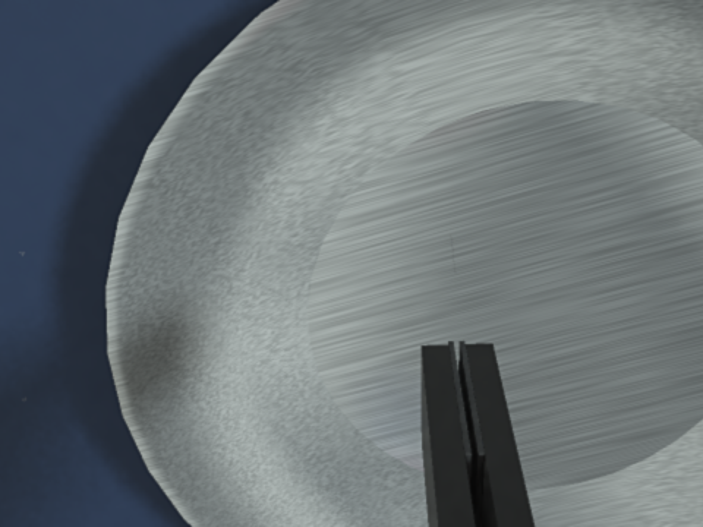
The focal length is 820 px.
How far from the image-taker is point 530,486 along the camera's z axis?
231 millimetres

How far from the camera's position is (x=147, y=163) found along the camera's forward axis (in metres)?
0.164

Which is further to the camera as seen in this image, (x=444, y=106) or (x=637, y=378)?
(x=637, y=378)

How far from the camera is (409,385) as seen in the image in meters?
0.215

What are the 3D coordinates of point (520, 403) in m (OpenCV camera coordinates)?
(0.045, 0.037, 0.217)

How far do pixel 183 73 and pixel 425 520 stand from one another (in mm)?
137

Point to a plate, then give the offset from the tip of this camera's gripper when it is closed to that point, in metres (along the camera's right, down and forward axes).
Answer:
[516, 226], offset (0.023, -0.027, 0.070)

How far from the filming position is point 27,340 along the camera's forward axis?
0.709 ft

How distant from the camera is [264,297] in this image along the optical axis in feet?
0.650

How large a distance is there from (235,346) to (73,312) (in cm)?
4.4

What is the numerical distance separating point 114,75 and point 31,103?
2.0 cm

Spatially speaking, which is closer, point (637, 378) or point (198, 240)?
point (198, 240)

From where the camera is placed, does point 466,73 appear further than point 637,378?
No

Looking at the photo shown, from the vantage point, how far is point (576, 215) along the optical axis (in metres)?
0.190

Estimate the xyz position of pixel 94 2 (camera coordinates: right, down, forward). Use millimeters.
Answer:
(-53, -54, 174)

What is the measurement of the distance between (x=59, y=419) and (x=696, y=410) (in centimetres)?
17.2

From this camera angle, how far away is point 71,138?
0.189 m

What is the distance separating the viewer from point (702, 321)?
0.664 feet
